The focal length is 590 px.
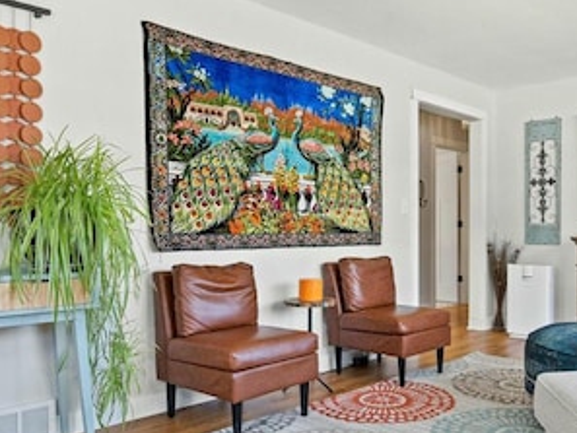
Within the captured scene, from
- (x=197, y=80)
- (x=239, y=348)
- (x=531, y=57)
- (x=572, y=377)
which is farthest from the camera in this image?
(x=531, y=57)

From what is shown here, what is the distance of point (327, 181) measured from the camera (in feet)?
14.3

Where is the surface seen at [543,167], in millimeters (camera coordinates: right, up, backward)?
(2538, 489, -5539)

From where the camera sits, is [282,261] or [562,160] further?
[562,160]

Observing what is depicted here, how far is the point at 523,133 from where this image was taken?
5.73 meters

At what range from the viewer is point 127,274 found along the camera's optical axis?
122 inches

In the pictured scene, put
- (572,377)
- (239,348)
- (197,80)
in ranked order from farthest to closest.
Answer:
(197,80) → (239,348) → (572,377)

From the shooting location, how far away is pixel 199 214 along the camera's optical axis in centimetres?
367

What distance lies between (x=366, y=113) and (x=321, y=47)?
61 cm

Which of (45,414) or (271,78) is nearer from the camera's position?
(45,414)

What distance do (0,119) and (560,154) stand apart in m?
4.62

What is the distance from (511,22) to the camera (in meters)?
4.01

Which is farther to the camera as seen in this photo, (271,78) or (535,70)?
(535,70)

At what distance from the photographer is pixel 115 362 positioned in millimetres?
3098

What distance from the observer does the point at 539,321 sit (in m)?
5.11

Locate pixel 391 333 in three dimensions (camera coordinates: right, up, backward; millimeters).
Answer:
(668, -746, -3675)

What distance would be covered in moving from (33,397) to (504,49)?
4029 mm

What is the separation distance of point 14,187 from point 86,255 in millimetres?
559

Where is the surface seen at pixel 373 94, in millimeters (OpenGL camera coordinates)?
(705, 979, -4703)

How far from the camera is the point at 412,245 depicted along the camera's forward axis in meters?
5.08

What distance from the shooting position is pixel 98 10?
11.1 ft

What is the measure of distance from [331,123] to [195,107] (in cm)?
113

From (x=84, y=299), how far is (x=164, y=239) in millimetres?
785
